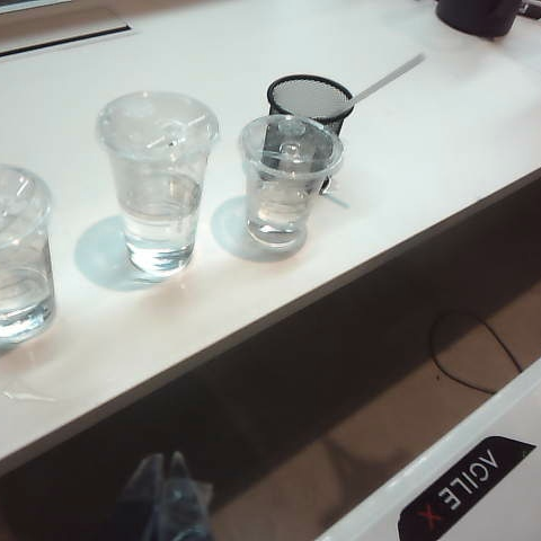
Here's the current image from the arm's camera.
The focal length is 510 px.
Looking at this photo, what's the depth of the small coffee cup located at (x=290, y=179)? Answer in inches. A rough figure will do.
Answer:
17 inches
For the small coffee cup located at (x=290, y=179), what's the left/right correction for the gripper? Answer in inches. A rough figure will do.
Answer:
Right 3 inches
